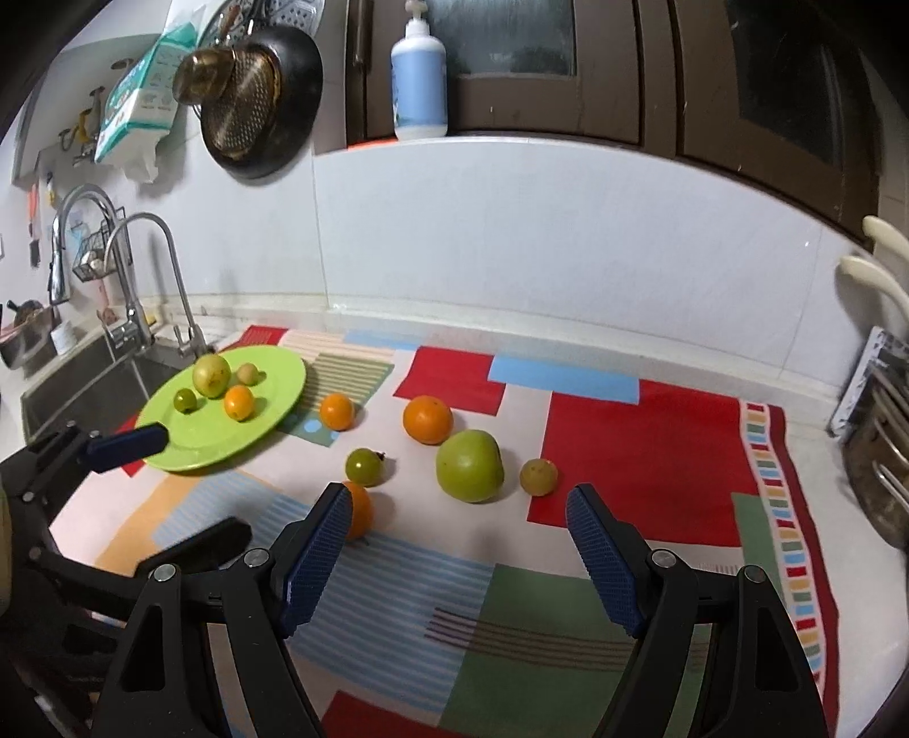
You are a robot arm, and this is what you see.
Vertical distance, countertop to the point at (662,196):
204mm
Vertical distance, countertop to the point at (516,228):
148mm
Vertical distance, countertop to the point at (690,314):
90mm
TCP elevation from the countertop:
99mm
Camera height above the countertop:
204mm
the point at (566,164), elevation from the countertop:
219mm
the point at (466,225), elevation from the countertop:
148mm
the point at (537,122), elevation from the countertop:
272mm
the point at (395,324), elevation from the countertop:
31mm
